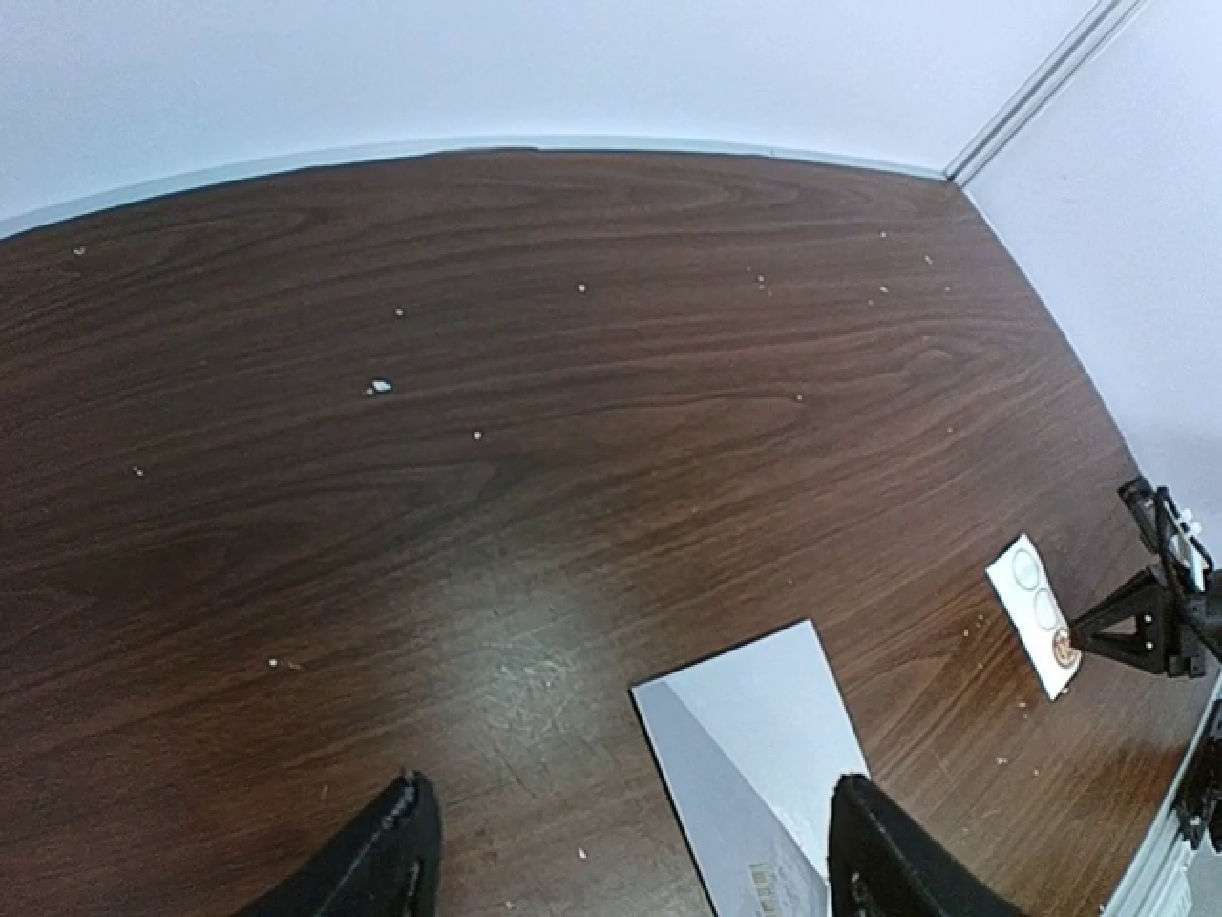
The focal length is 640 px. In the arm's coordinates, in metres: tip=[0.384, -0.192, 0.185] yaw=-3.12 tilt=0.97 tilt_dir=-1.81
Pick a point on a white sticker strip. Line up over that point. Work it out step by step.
White sticker strip: at (1016, 574)
Where the gripper would land: (483, 796)
Error right in the picture ≈ 0.369 m
Error up in the picture ≈ 0.140 m
Picture right, in the arm's axes = (cos(yaw), sin(yaw)) = (cos(-3.12), sin(-3.12)) = (-1.000, -0.022)
Picture up, in the arm's axes = (-sin(yaw), cos(yaw)) = (0.022, -1.000)
Move = error right × picture right + error up × picture up = 0.369 × (-1.000, -0.022) + 0.140 × (0.022, -1.000) = (-0.366, -0.148) m
Goal = tip + move = (0.384, -0.192) + (-0.366, -0.148) = (0.018, -0.340) m
Distance to move = √((-0.366)² + (-0.148)²) = 0.395 m
Already lined up (within 0.02 m)? 0.395 ≥ 0.02, so no
